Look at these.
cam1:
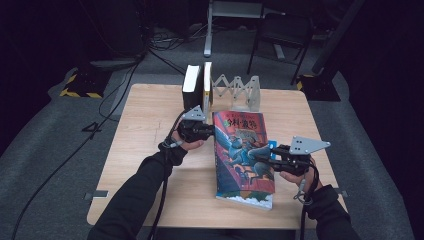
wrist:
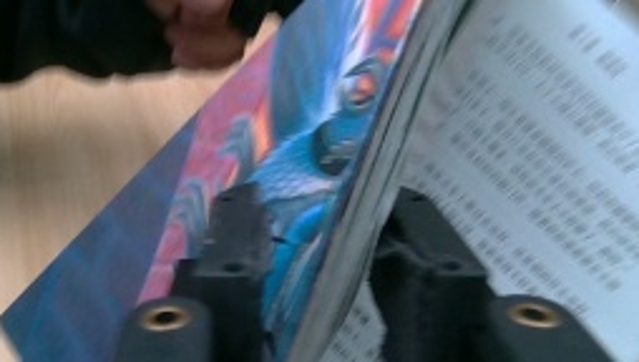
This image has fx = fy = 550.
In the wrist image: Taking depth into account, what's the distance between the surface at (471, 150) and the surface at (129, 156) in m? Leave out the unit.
0.295

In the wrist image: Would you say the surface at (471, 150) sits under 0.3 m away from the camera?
Yes.

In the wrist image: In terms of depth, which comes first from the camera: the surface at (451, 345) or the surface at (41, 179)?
surface at (451, 345)

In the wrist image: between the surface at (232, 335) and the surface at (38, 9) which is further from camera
surface at (38, 9)

